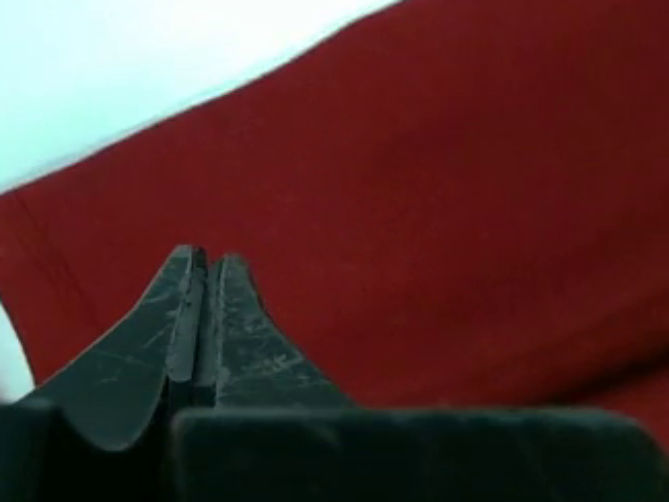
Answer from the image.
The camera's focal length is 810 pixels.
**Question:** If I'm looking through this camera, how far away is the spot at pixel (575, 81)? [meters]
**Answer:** approximately 0.192 m

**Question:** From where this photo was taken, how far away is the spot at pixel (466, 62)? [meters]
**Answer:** approximately 0.196 m

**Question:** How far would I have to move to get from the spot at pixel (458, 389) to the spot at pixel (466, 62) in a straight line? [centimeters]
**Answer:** approximately 8.5 cm

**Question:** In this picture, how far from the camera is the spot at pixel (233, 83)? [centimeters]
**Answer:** approximately 21.3 cm

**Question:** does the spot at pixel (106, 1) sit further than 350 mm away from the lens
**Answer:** no

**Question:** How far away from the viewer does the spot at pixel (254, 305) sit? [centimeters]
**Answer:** approximately 11.1 cm

